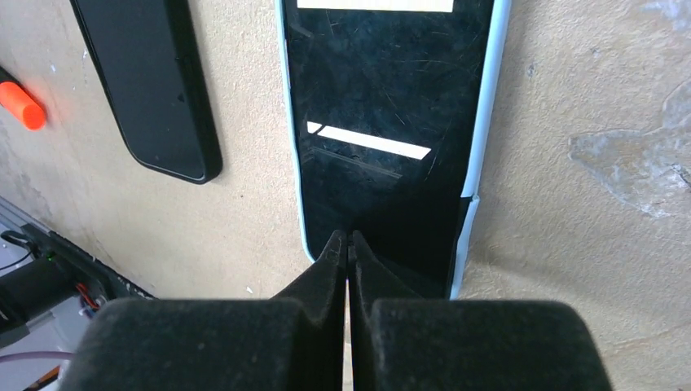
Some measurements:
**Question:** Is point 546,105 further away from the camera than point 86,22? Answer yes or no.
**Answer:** no

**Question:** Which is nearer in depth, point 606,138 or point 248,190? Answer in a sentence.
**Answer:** For point 606,138 versus point 248,190, closer to the camera is point 606,138.

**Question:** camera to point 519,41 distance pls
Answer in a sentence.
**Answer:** Seen from the camera, point 519,41 lies at a depth of 0.100 m.

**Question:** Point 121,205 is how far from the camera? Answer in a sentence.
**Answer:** The distance from the camera to point 121,205 is 0.298 m.

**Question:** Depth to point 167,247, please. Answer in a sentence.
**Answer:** As far as I can tell, point 167,247 is 0.290 m from the camera.

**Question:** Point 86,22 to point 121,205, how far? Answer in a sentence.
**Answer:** The segment joining point 86,22 and point 121,205 has a length of 0.161 m.

